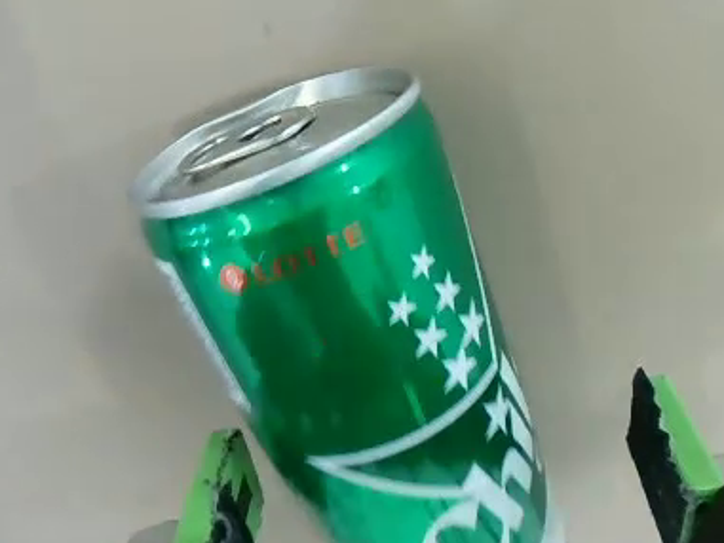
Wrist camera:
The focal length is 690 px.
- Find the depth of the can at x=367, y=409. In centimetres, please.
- About 10.7 cm.
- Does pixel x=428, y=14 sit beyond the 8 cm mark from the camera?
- Yes.
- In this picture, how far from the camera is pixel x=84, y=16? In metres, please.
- About 0.123 m.
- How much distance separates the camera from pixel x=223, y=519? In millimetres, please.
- About 115 mm.
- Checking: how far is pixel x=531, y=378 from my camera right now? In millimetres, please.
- About 164 mm.
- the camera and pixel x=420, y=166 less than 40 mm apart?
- No.
